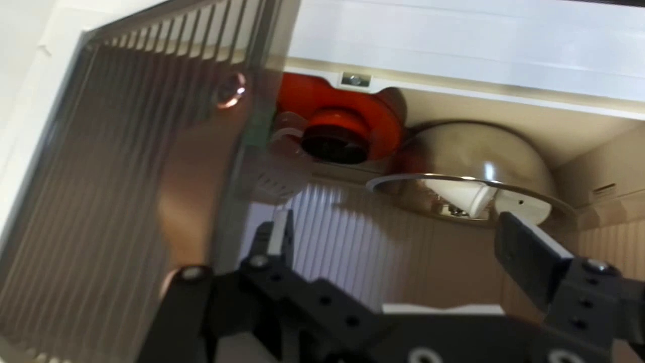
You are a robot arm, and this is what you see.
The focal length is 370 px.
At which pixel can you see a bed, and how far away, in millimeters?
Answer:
I don't see any bed in this image.
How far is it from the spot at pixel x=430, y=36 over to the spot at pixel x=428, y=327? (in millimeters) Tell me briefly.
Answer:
approx 189 millimetres
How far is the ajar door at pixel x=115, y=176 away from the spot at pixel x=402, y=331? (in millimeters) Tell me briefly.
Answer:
213 millimetres
